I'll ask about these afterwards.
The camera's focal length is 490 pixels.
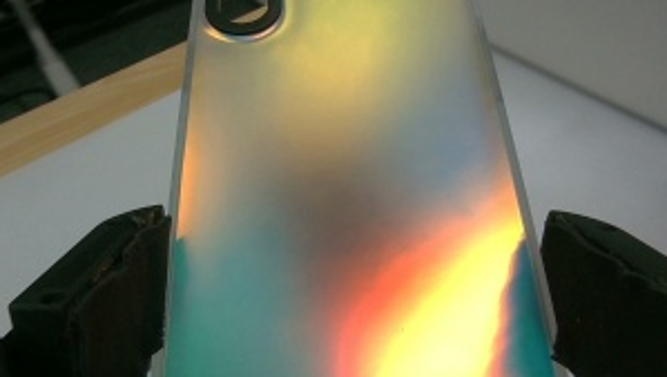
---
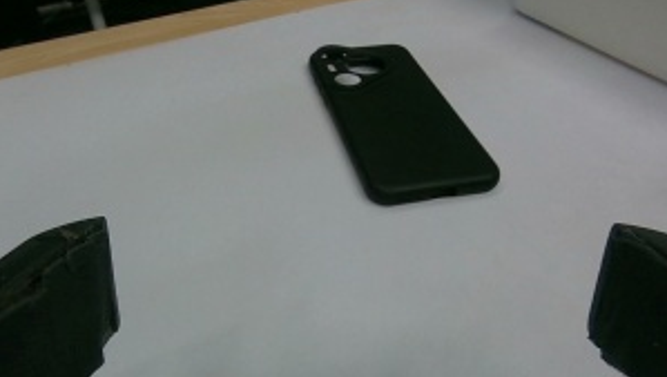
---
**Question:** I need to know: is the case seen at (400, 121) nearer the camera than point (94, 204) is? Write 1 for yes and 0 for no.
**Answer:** 0

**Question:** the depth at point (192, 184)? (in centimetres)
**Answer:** 26.7 cm.

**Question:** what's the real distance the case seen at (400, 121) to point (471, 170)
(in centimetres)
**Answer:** 5.7 cm.

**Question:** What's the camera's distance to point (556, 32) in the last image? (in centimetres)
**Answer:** 43.4 cm.

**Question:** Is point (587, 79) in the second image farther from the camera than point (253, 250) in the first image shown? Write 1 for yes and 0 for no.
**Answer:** 1

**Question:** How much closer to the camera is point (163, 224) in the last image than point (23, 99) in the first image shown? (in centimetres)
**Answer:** 121.1 cm.

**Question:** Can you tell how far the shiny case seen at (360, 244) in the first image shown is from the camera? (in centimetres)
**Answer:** 9.2 cm.

